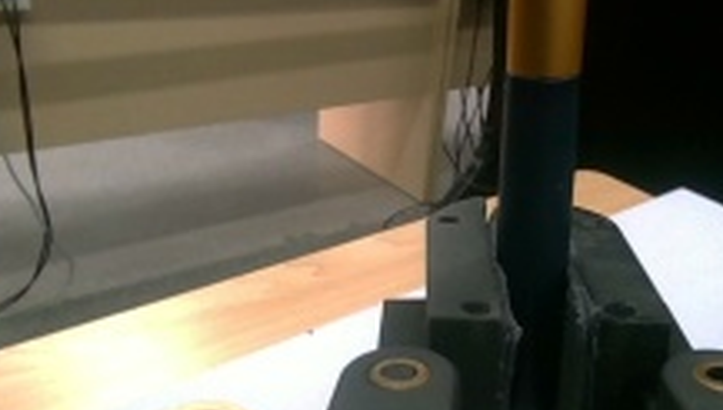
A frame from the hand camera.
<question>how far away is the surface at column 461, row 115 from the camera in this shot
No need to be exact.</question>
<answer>~2.1 m</answer>
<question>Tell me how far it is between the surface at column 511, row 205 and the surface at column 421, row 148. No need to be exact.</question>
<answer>~2.0 m</answer>
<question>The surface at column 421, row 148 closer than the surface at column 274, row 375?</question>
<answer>no</answer>
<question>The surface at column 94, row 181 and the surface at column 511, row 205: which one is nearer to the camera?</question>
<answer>the surface at column 511, row 205</answer>
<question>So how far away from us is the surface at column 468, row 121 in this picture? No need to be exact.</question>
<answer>~2.1 m</answer>
